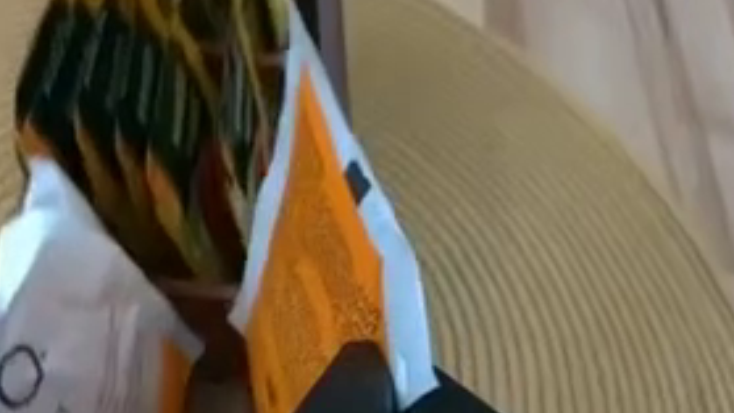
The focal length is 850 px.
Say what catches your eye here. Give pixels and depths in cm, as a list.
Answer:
- orange-and-white tea sachet (311, 269): 12.3 cm

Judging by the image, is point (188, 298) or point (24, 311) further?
point (188, 298)

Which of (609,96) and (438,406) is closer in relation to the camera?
(438,406)

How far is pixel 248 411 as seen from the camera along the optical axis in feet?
0.713

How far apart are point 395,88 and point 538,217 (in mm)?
70

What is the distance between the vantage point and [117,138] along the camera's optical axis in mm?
173

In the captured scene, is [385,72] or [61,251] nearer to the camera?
[61,251]

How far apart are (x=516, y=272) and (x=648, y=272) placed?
0.173ft

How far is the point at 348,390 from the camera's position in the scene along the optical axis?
0.294ft

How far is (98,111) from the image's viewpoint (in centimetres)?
17.4

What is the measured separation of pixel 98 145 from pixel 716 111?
0.290m

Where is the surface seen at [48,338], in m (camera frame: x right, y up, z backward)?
(-0.052, -0.021, -0.136)

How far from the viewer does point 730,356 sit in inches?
11.42

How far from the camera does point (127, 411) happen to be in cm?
15.2

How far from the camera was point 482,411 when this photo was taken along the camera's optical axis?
85mm

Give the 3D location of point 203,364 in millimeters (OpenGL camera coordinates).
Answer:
(-40, -39, -207)

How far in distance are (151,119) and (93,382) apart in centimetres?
6.1

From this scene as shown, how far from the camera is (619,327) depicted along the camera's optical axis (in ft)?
0.927
